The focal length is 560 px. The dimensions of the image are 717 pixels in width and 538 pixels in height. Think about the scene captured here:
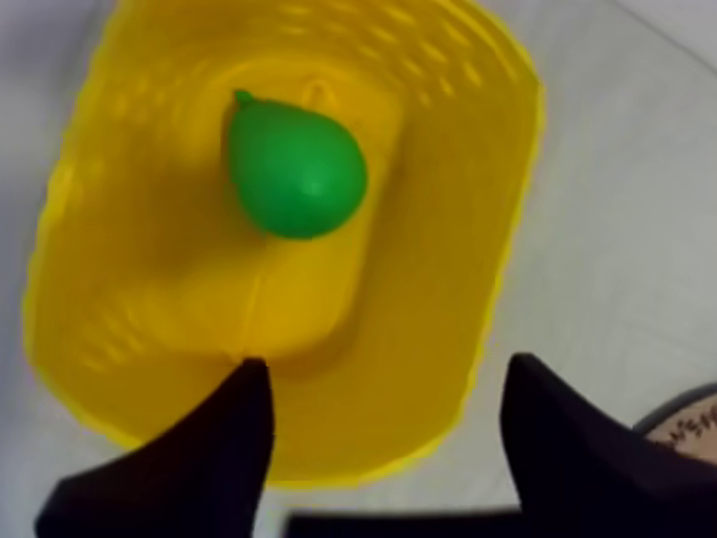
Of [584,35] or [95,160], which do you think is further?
[584,35]

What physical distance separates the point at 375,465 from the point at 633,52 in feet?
1.051

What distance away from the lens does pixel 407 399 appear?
0.801 feet

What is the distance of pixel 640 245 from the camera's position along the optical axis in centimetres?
34.4

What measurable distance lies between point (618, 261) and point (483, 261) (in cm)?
16.2

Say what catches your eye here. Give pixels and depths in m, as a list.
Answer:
- yellow basket (115, 286): 0.247 m

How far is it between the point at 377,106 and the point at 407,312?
11.9 cm

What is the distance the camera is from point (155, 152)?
10.59 inches

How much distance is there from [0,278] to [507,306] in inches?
12.51

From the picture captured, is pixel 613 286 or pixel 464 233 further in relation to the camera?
pixel 613 286

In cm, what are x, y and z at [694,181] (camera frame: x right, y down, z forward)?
(24.5, -6.5, 34.7)

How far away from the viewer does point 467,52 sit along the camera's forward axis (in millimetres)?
243

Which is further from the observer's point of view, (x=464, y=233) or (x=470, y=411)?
(x=470, y=411)

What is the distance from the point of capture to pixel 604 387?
346 mm

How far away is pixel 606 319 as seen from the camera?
344 mm

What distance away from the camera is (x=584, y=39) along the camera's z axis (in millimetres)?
328

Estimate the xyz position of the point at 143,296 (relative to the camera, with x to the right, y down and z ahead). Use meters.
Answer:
(-0.110, 0.014, 0.269)

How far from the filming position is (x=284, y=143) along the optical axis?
0.245m
